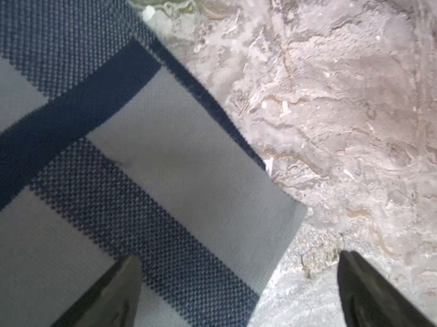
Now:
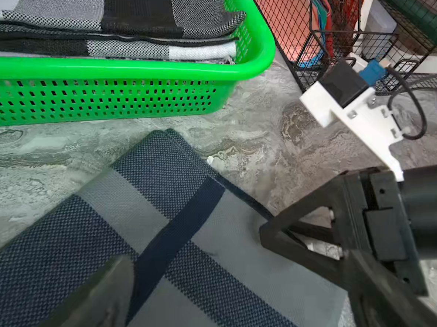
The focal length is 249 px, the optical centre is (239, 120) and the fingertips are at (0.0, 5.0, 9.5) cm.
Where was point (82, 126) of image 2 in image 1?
out of view
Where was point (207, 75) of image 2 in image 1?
out of view
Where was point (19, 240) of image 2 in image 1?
out of view
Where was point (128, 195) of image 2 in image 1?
out of view
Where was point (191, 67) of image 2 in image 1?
out of view
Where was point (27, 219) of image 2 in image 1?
out of view
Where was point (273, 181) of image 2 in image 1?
[242, 69]
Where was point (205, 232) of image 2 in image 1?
[114, 128]
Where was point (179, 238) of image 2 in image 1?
[65, 132]
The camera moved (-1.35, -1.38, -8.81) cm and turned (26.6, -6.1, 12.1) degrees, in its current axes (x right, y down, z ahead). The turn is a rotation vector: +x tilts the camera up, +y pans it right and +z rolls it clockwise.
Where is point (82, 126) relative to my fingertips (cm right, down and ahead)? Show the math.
In image 1: out of view, so can't triangulate
Depth by eye ≈ 25.3 cm
Right of the camera = (x − centre x) × depth ÷ focal length = (82 − 239) × 25.3 ÷ 249 = -16.0 cm
Down from the camera = (y − centre y) × depth ÷ focal length = (126 − 120) × 25.3 ÷ 249 = 0.6 cm
Offset = (right, down, depth) − fingertips = (-16.0, 0.6, 25.3) − (0.0, 5.0, 9.5) = (-16.0, -4.4, 15.8) cm
Between the fingers? no
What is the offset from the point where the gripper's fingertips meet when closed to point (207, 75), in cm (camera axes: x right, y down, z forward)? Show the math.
In image 1: out of view, so can't triangulate
Depth by eye ≈ 20.5 cm
Right of the camera ≈ -2.6 cm
Down from the camera ≈ -3.5 cm
Offset = (right, down, depth) − fingertips = (-2.6, -3.5, 20.5) − (0.0, 5.0, 9.5) = (-2.6, -8.5, 11.0) cm
Between the fingers? no
